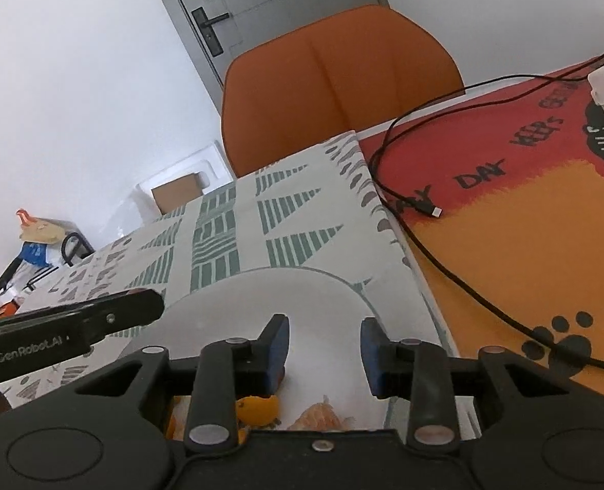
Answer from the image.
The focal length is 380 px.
Locate the white-looking plate with one point.
260,299
Along the viewing direction, how far away is the spot at pixel 34,11? Round it. Say it as you would aloud.
One hundred twenty-three centimetres
